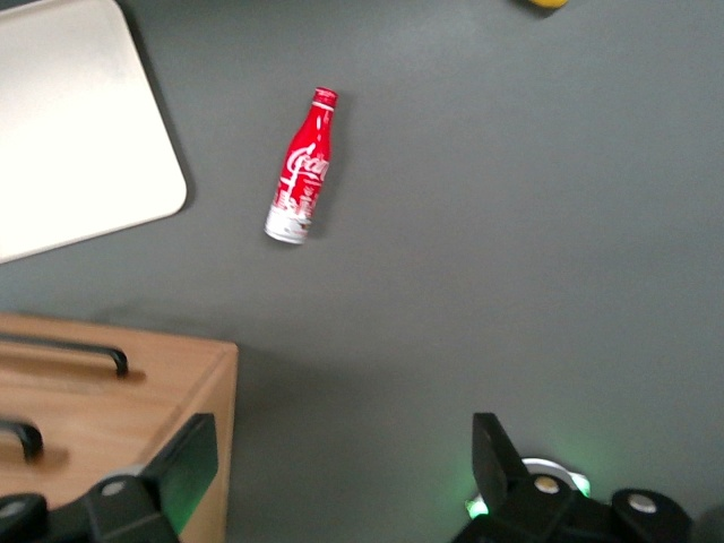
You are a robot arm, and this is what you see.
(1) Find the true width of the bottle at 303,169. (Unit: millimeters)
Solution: Around 52 mm, I'd say.
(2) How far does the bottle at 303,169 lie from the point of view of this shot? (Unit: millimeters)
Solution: About 520 mm from the camera.
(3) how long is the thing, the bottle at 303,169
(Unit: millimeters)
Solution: 191 mm end to end.
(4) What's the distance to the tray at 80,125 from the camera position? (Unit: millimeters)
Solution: 549 mm or so.
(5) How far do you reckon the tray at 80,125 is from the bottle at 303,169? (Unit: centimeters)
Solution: That's roughly 29.7 cm.
